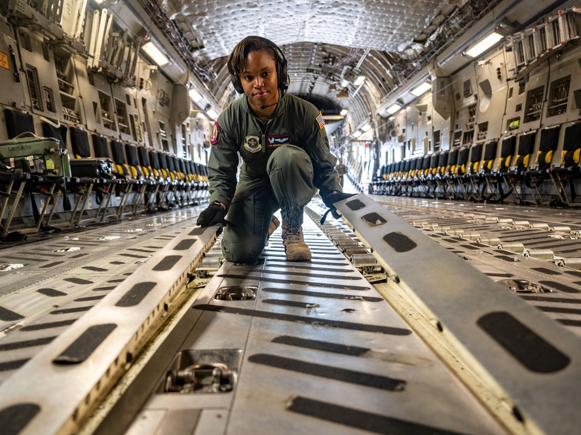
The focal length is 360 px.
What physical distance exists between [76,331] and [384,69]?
15991mm

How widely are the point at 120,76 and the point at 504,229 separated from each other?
8.59m

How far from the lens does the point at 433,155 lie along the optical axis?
13.0 m

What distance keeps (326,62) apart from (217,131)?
53.1 ft

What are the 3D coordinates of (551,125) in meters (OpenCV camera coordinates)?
(5.74, -2.02, 8.07)

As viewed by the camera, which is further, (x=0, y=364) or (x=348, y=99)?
(x=348, y=99)

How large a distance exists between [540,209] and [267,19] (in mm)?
8301

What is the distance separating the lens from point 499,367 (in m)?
0.83

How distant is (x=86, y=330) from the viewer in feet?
3.39

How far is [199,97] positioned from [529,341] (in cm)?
1476

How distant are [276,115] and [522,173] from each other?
7694mm

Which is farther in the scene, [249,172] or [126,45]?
[126,45]

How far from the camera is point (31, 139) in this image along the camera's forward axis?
14.8ft

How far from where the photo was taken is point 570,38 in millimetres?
7205

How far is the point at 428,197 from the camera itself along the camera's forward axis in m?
14.3

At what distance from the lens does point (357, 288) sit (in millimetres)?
1969

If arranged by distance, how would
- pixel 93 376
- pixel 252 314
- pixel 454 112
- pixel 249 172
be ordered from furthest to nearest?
pixel 454 112 > pixel 249 172 > pixel 252 314 > pixel 93 376

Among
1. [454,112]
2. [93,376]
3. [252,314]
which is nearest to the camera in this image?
[93,376]

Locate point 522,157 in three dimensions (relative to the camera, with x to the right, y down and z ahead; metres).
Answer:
(5.42, -1.41, 8.56)

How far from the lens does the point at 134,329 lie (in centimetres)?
105

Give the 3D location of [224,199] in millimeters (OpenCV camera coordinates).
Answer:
(-440, -119, 2389)

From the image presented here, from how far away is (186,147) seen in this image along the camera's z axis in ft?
47.8

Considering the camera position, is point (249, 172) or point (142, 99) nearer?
point (249, 172)
